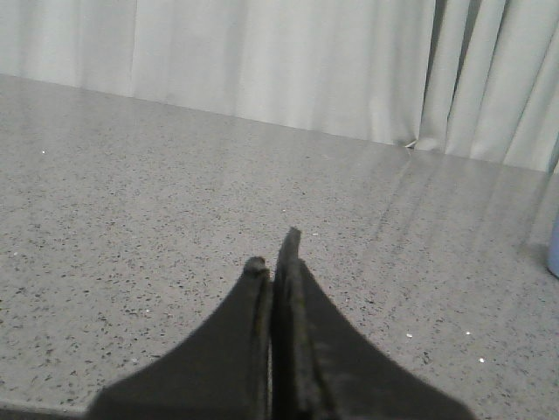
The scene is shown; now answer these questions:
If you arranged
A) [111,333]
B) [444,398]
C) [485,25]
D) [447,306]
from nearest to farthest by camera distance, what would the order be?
1. [444,398]
2. [111,333]
3. [447,306]
4. [485,25]

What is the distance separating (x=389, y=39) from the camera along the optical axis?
0.734 meters

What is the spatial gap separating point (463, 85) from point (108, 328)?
0.736 m

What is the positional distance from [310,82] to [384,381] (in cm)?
73.1

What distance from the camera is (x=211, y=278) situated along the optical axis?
0.290 meters

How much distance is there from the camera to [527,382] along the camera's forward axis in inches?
9.87

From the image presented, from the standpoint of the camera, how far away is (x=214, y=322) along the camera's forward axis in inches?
3.27

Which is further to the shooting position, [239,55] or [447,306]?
[239,55]

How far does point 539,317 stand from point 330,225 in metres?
0.180

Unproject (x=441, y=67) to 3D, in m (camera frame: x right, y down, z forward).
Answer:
(0.282, -0.214, 0.754)

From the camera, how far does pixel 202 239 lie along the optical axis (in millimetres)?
338

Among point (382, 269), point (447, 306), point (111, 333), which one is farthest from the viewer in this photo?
point (382, 269)

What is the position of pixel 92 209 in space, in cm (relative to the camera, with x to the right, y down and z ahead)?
(-15.3, 1.5, 35.1)

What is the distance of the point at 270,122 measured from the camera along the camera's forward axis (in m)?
0.787

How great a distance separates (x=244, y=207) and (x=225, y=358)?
0.344 m

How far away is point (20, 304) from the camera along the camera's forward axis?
0.771 ft

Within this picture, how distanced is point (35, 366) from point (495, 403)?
23.3 cm

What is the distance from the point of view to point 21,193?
1.162 feet

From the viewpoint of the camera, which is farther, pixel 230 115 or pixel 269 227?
pixel 230 115

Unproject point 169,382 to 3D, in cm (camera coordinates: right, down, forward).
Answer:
(-1.6, 2.7, 6.1)

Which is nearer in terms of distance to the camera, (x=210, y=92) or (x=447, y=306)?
(x=447, y=306)

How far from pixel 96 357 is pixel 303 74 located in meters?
0.629

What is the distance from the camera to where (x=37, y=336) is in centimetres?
21.6
